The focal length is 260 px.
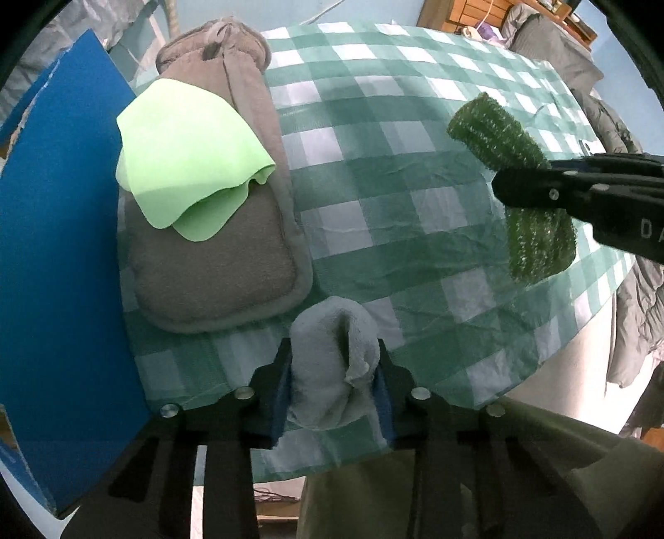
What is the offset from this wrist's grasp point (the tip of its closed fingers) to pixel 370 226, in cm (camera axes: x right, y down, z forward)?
(2.4, -6.5, 1.3)

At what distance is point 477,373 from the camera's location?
0.136 metres

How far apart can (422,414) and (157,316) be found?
0.427 feet

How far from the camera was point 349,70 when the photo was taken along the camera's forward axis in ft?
0.529

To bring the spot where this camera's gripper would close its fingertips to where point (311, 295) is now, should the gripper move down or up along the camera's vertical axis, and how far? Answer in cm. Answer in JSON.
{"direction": "up", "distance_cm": 2.6}

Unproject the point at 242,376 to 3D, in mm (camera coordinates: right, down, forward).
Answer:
(-48, 54, 128)

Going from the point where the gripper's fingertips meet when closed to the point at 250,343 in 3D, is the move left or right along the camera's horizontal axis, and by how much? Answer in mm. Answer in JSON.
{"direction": "left", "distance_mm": 43}

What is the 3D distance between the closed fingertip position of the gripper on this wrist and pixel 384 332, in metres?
0.031

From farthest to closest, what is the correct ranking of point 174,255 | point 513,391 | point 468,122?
1. point 513,391
2. point 174,255
3. point 468,122

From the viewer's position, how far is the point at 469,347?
5.42 inches

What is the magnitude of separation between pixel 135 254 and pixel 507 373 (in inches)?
9.61

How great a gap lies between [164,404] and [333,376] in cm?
11.9

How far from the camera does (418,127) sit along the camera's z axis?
0.157m

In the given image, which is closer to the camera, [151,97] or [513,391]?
[151,97]

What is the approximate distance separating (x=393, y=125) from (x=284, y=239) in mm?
121

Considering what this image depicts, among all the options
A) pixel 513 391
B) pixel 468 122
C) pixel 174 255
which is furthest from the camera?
pixel 513 391

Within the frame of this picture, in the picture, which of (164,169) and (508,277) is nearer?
(164,169)

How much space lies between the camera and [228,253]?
0.111 m

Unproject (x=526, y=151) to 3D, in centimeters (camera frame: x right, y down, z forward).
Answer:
(8.9, -5.8, 7.8)

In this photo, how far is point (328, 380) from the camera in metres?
0.088

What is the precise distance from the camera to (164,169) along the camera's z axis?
9.6 cm

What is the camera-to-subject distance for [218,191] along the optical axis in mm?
105

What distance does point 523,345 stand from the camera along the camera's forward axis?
5.52 inches

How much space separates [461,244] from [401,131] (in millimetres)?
90

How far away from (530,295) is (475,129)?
130 mm

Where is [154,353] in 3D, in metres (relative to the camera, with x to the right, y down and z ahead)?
(-0.109, 0.046, 0.125)
